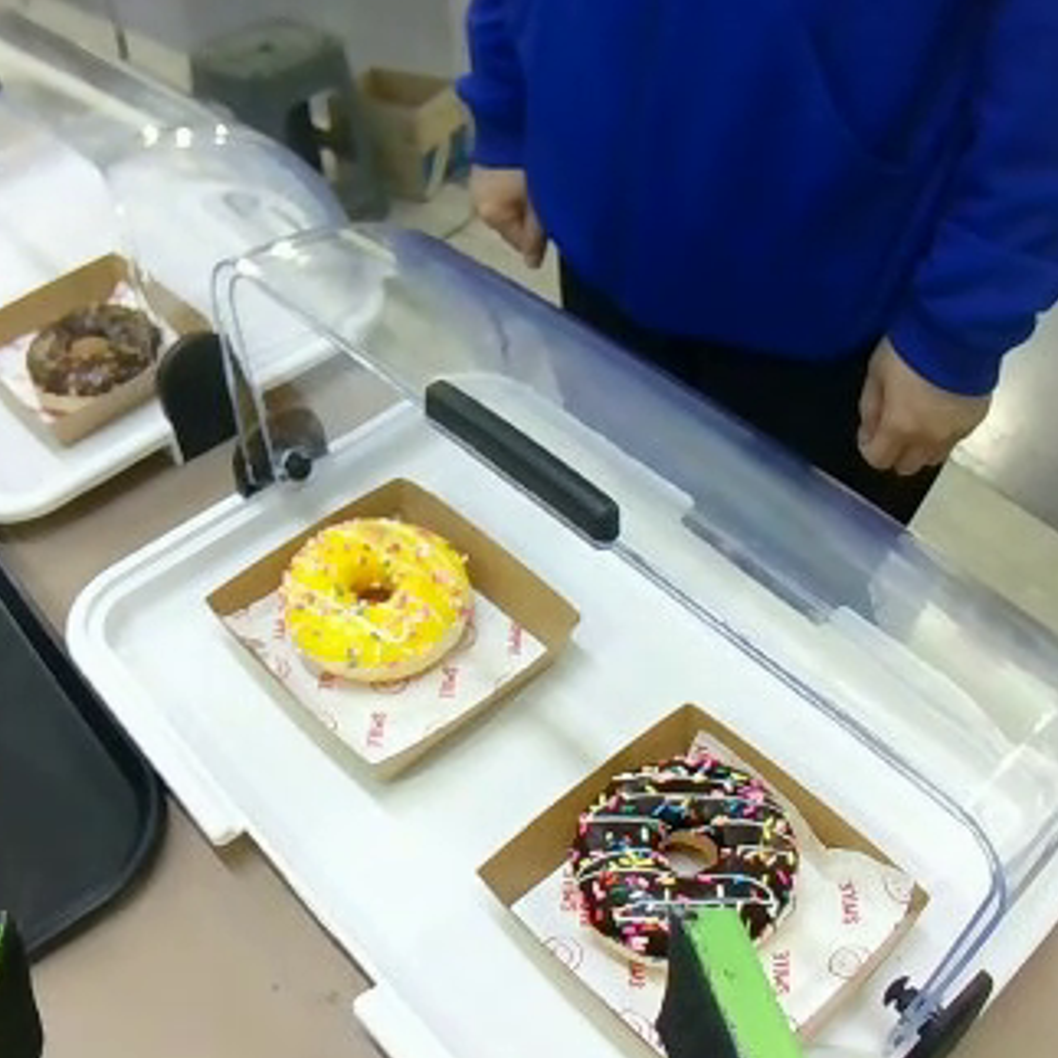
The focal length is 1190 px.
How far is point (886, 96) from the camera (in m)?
0.557
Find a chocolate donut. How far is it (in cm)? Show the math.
Position in the image: (106, 345)
Opposite edges: (32, 381), (152, 321)
Size in the image = sqrt((152 - 32)^2 + (381 - 321)^2) = 134 px
True size ≈ 9.0 cm
Distance from the camera = focal length * true size / size in the image = 1190 * 9.0 / 134 = 79.9 cm
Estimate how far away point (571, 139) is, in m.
0.727
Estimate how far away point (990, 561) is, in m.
1.720
